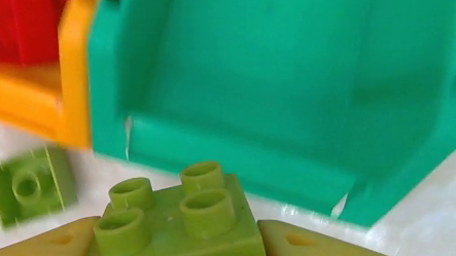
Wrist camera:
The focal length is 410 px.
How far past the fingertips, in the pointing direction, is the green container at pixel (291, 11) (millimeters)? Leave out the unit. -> 132
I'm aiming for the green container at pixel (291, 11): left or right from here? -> right
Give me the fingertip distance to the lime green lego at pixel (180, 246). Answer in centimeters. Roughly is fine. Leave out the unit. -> 2
